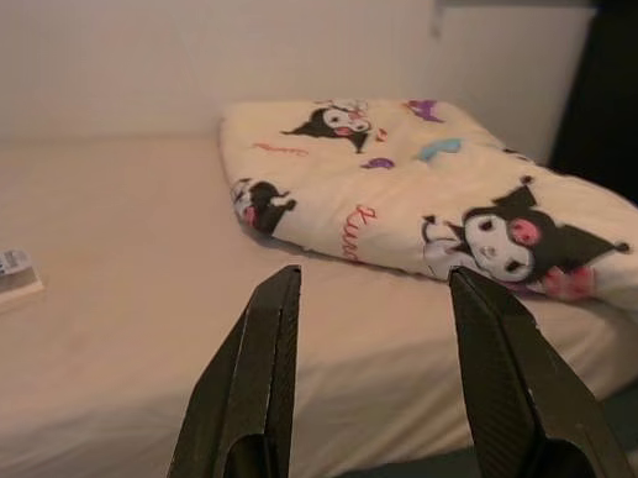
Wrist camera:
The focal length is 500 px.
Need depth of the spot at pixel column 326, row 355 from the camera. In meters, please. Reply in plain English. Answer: That's 0.614 metres.
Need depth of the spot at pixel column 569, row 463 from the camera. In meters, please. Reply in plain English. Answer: About 0.067 metres.
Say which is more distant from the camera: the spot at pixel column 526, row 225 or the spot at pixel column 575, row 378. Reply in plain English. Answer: The spot at pixel column 526, row 225, it's more distant.
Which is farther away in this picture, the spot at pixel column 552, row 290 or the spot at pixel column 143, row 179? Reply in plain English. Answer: The spot at pixel column 143, row 179, I'd say.
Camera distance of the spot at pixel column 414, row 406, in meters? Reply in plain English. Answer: Its depth is about 0.653 metres.
